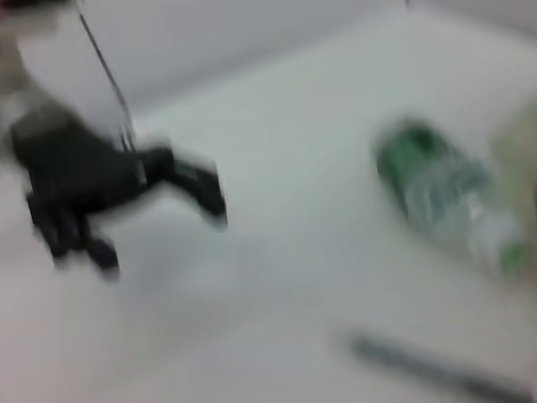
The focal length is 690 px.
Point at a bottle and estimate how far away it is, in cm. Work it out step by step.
Location: (449, 198)
Edge pixels: (426, 237), (480, 165)
Span in pixels = sqrt((480 - 426)^2 + (237 - 165)^2) = 90 px
Physical span: about 6.3 cm
Depth = focal length * physical span / span in pixels = 690 * 6.3 / 90 = 48.3 cm
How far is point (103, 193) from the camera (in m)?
0.441
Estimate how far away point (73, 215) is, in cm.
43.9
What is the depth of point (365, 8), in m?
0.867
